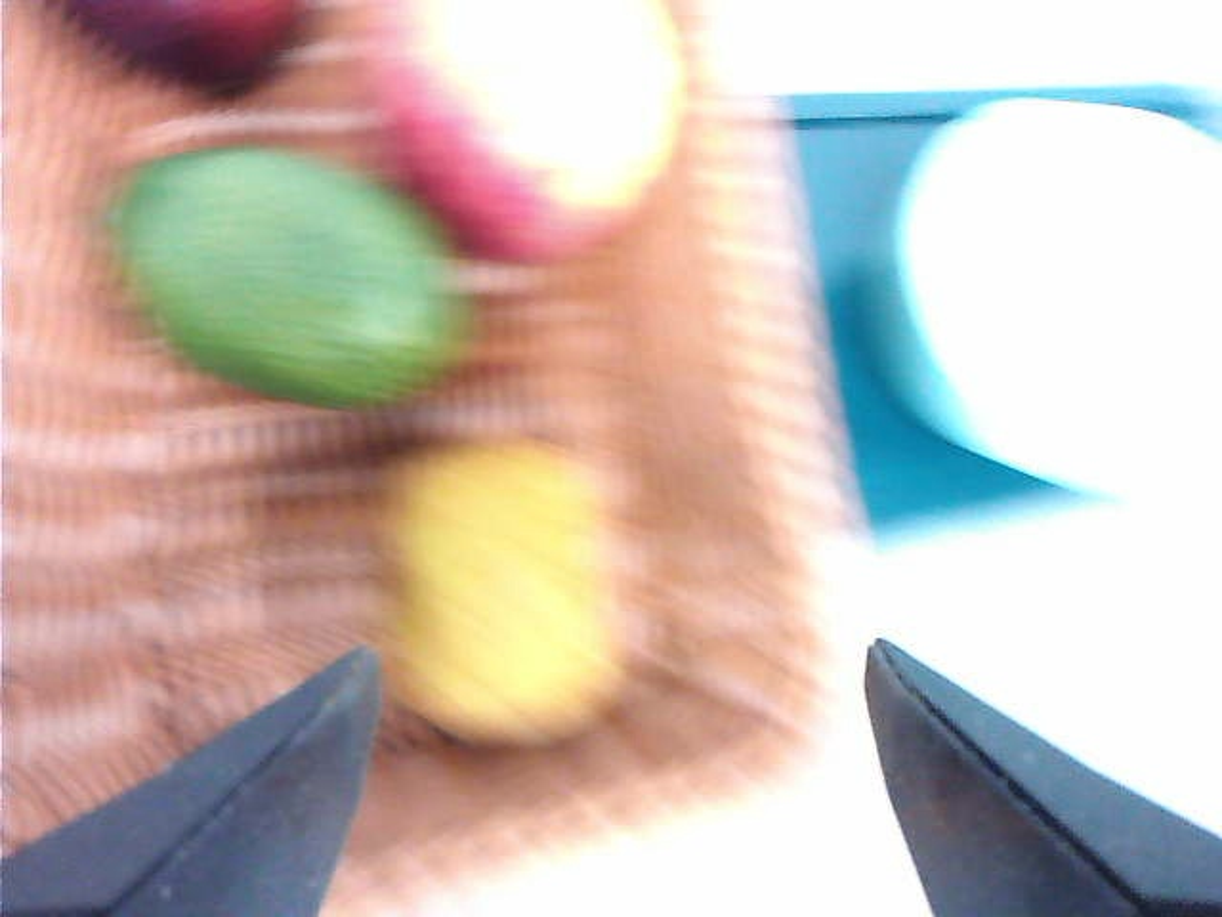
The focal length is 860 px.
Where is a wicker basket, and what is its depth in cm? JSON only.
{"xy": [193, 562], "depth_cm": 22.7}
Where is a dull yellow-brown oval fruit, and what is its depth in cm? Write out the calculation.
Position in the image: (503, 640)
Endpoints: (504, 444), (504, 742)
Apparent span = 742 - 444 = 298 px
True span ≈ 7.5 cm
Distance from the camera = focal length * true span / apparent span = 860 * 7.5 / 298 = 21.6 cm
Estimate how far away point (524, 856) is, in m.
0.183
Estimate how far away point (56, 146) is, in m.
0.222
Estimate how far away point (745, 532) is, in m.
0.220
